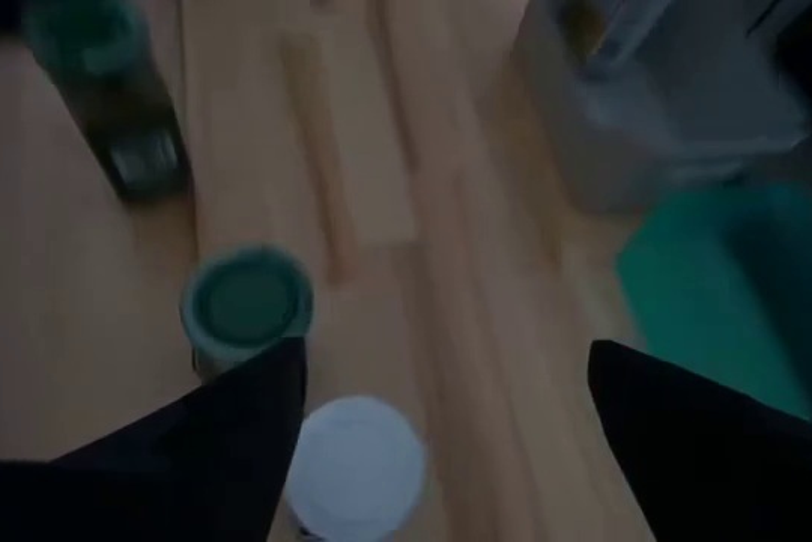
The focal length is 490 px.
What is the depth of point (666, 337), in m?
0.327
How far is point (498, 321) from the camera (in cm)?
31.0
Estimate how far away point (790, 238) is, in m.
0.335
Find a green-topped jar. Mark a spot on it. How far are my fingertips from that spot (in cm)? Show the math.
Where the fingertips would meet: at (456, 357), depth ≈ 10.9 cm
Green-topped jar: at (86, 35), depth ≈ 20.1 cm
Forward = object depth - fingertip depth = 20.1 - 10.9 = 9.2 cm
Right of the fingertips ≈ -14.4 cm
Down from the fingertips ≈ -11.7 cm
Straight-line distance = sqrt(forward^2 + right^2 + down^2) = sqrt(9.2^2 + (-14.4)^2 + (-11.7)^2) = 20.7 cm
